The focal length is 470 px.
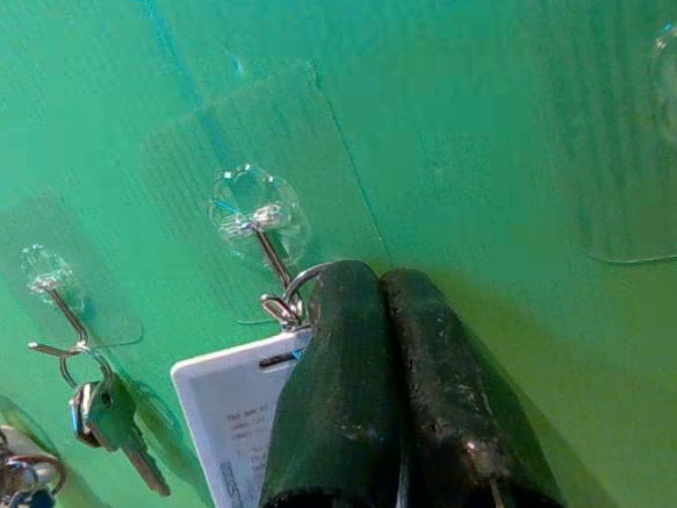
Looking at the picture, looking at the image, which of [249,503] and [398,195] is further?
[249,503]

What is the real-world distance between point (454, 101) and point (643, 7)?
0.030 metres

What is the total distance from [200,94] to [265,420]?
78 mm

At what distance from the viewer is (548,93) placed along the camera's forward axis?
7.8 centimetres

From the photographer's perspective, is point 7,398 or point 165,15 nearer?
point 165,15

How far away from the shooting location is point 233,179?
111 millimetres

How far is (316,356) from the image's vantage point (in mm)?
68

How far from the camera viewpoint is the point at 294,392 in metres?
0.065

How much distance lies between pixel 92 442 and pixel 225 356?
0.095m

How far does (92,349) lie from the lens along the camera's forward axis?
0.569ft

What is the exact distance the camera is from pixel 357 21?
0.275ft

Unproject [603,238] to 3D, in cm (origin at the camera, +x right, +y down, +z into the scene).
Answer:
(5.0, -0.3, 8.6)

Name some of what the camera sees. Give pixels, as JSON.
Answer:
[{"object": "key ring", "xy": [295, 287]}]

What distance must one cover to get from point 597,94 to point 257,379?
0.089m

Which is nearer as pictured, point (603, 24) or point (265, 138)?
point (603, 24)

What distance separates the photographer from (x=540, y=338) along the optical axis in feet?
0.330

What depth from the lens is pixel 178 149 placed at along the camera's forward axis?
0.371 ft

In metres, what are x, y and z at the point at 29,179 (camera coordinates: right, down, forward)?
(-0.094, -0.023, 0.141)
